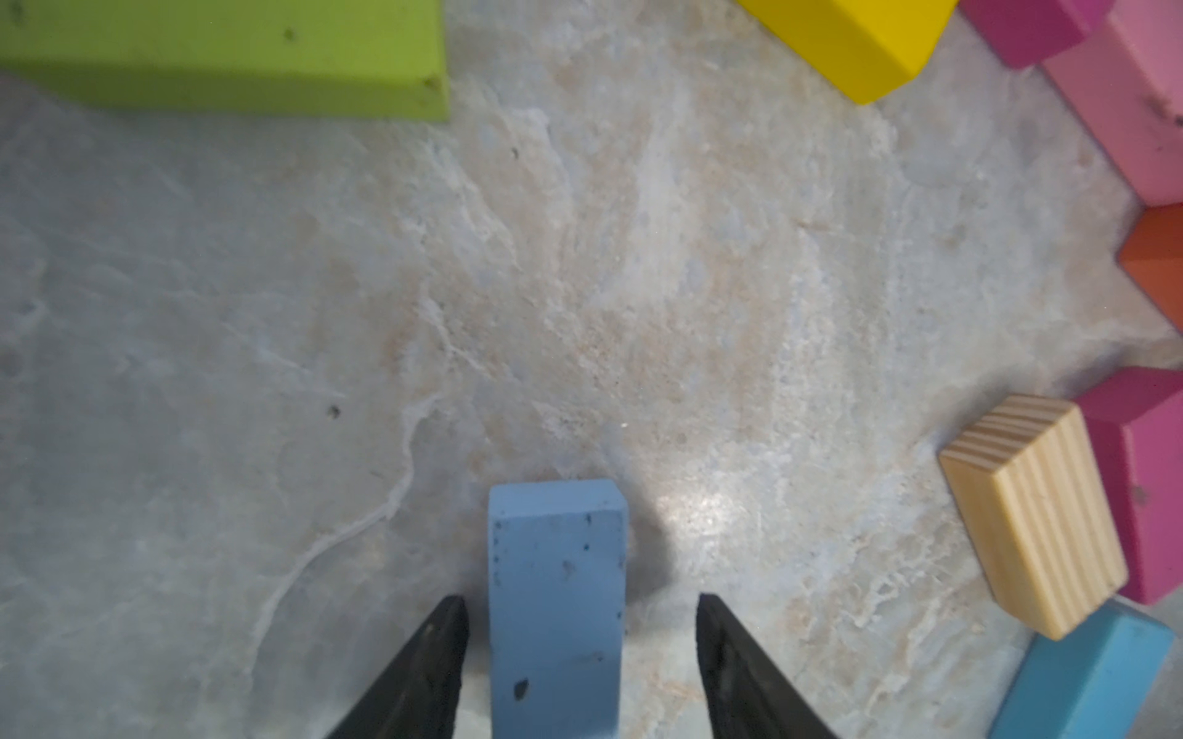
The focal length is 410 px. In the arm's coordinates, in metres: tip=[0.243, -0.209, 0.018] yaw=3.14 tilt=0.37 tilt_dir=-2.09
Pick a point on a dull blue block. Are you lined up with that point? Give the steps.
Dull blue block: at (556, 595)
Where the gripper would land: (583, 610)
Offset right in the picture ≈ -0.008 m
Offset up in the picture ≈ 0.010 m
Picture right, in the arm's axes = (cos(yaw), sin(yaw)) = (cos(3.14), sin(3.14)) = (-1.000, 0.002)
Picture up, in the arm's axes = (-sin(yaw), cos(yaw)) = (-0.002, -1.000)
Move = offset right · picture right + offset up · picture up = -0.008 · (-1.000, 0.002) + 0.010 · (-0.002, -1.000) = (0.008, -0.010) m
Target = tip + move = (0.243, -0.209) + (0.008, -0.010) = (0.251, -0.219) m
Distance to move = √(0.008² + (-0.010)²) = 0.013 m
Lined up (within 0.02 m)? 0.013 < 0.02, so yes
